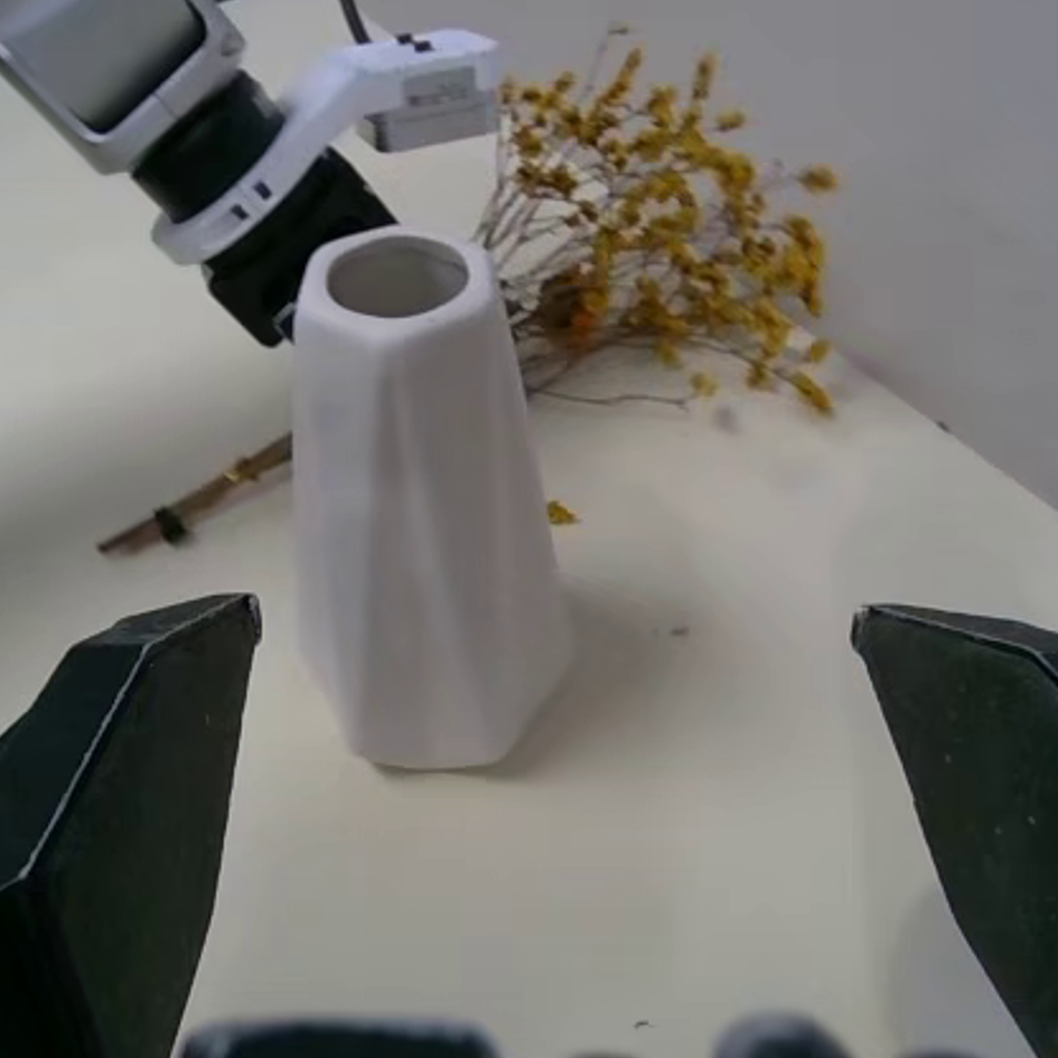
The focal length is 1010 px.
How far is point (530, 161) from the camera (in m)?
0.410
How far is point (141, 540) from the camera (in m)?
0.355
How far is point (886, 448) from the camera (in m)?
0.380
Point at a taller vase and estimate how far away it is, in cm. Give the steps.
Pixel: (431, 606)
Edge pixels: (295, 524), (537, 476)
Span in the image = √((537 − 295)² + (524 − 476)²) = 247 px
Physical span ≈ 6.0 cm
Depth = focal length × physical span / span in the image = 1010 × 6.0 / 247 = 24.5 cm
